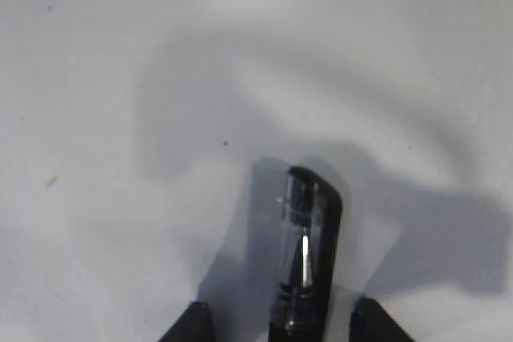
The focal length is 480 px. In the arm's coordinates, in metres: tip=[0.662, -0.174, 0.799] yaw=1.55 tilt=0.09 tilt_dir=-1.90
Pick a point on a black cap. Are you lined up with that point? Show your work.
Black cap: at (302, 262)
Spot straight below the gripper: (279, 314)
Error right in the picture ≈ 0.006 m
Error up in the picture ≈ 0.018 m
Picture right, in the arm's axes = (cos(yaw), sin(yaw)) = (cos(1.55), sin(1.55)) = (0.021, 1.000)
Picture up, in the arm's axes = (-sin(yaw), cos(yaw)) = (-1.000, 0.021)
Move = error right × picture right + error up × picture up = 0.006 × (0.021, 1.000) + 0.018 × (-1.000, 0.021) = (-0.018, 0.006) m
Target = tip + move = (0.662, -0.174) + (-0.018, 0.006) = (0.644, -0.168) m
Length of the move = √((-0.018)² + 0.006²) = 0.019 m
Lined up (within 0.02 m)? 0.019 < 0.02, so yes
